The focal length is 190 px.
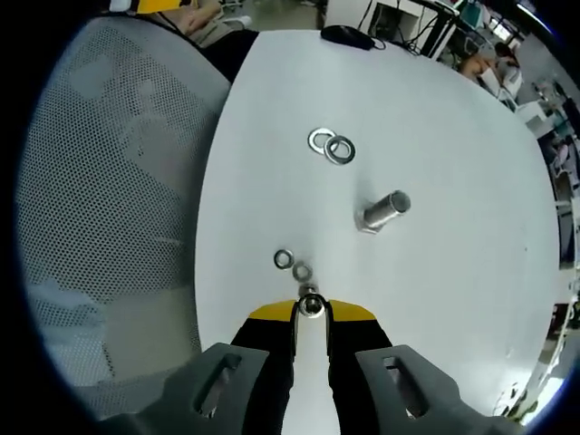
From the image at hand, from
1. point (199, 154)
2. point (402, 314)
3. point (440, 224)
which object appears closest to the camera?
point (402, 314)

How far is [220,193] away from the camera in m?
0.20

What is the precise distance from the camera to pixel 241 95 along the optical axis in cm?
23.0

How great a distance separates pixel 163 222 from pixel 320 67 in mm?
328

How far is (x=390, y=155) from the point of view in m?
0.21

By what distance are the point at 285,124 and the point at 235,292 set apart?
20.3cm

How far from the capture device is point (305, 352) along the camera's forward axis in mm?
166

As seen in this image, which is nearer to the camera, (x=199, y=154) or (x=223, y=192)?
(x=223, y=192)

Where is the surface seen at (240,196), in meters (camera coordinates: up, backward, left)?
(0.024, -0.198, 0.066)

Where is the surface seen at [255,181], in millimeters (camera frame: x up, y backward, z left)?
(40, -202, 51)

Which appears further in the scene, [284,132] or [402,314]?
[284,132]

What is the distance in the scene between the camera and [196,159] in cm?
22.2

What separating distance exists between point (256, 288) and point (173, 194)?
0.489ft

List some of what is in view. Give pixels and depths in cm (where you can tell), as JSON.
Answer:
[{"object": "thin threaded stud", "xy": [309, 291]}, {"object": "white round table", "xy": [453, 136], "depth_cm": 22.8}, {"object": "thick silver bolt", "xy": [383, 213], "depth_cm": 14.4}]

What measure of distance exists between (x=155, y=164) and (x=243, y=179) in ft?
0.36

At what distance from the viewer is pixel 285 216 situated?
19.5cm

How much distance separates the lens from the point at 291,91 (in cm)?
23.2

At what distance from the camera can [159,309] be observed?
170 mm
